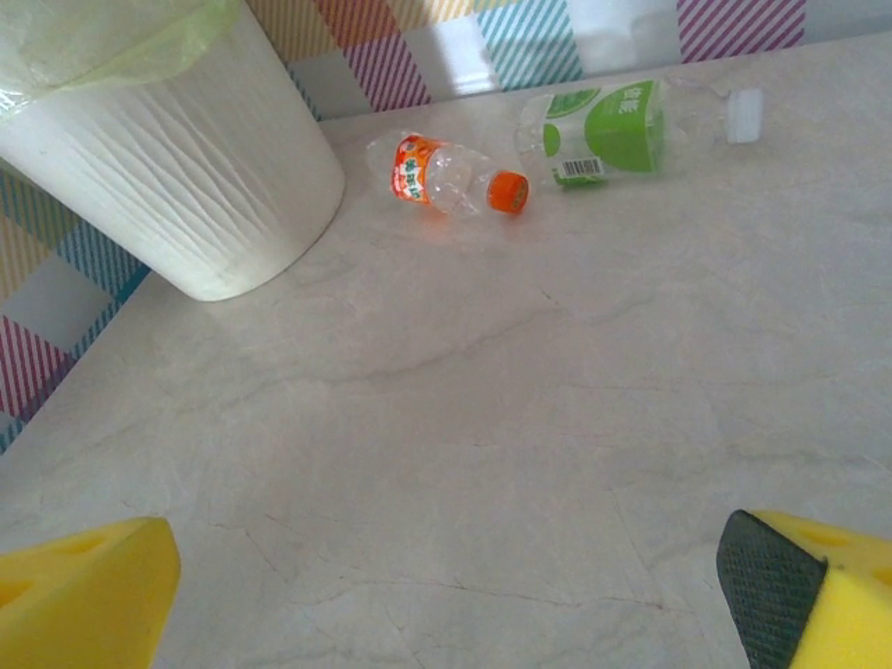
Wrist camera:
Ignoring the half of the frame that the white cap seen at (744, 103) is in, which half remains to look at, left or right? left
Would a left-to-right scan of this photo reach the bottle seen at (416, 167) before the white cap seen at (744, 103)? yes
